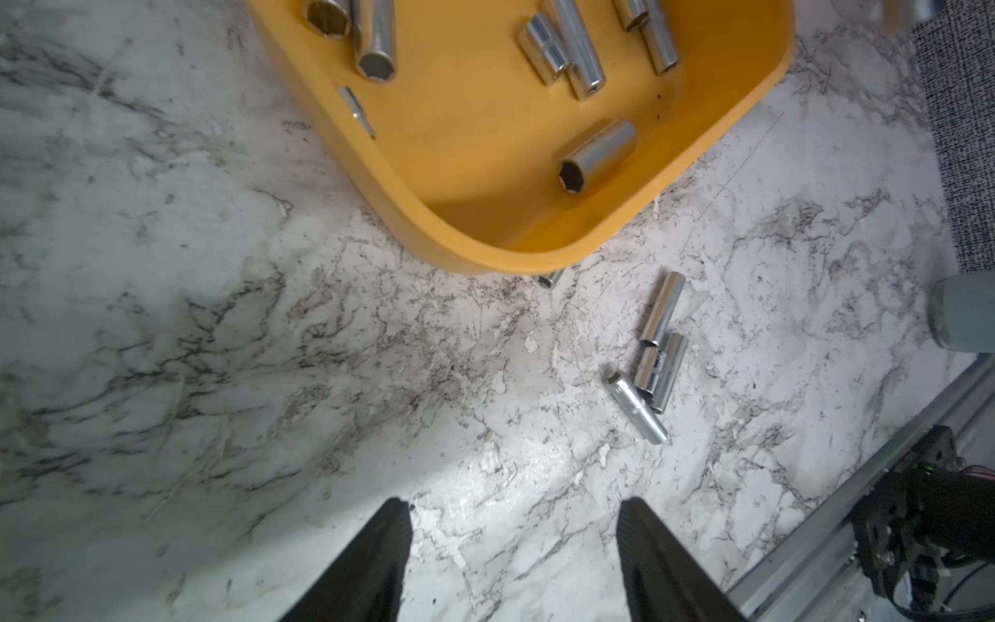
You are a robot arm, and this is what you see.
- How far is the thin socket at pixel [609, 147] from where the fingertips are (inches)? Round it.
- roughly 6 inches
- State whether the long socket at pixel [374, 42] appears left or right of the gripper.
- left
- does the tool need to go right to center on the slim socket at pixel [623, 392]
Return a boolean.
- true
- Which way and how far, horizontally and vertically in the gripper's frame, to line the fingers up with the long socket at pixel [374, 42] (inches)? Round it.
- 2 inches left, 5 inches up
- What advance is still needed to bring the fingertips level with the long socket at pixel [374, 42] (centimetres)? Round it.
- roughly 10 centimetres
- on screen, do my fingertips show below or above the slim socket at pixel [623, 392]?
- below
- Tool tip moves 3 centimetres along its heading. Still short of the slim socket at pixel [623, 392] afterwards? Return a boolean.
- true
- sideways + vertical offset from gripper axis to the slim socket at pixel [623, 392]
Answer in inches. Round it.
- 2 inches right, 1 inch down
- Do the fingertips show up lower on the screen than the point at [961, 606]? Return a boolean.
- false
